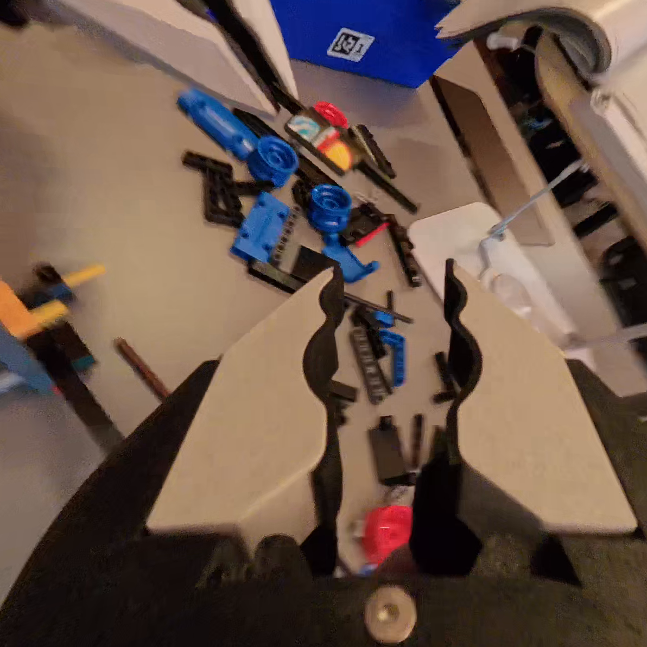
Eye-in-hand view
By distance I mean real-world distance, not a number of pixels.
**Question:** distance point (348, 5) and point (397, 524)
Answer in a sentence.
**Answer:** Measured in 3D, the distance from point (348, 5) to point (397, 524) is 39.4 centimeters.

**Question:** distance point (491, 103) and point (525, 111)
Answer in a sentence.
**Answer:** Measured in 3D, the distance from point (491, 103) to point (525, 111) is 196.9 centimeters.

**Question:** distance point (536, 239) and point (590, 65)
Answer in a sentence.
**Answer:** Measured in 3D, the distance from point (536, 239) to point (590, 65) is 25.5 centimeters.

